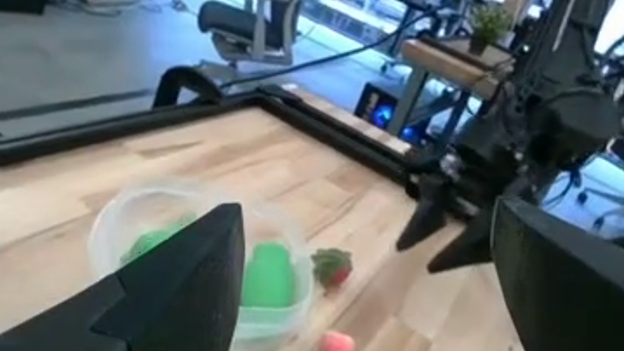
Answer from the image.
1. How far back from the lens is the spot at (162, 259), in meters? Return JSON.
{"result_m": 0.08}
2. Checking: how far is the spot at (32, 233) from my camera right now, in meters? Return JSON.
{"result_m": 0.46}
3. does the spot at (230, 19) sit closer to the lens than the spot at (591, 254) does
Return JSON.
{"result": false}
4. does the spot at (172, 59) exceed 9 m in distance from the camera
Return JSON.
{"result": false}
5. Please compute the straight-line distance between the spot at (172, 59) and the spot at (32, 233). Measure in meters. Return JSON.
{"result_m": 3.44}
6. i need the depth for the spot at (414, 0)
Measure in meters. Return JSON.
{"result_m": 4.42}
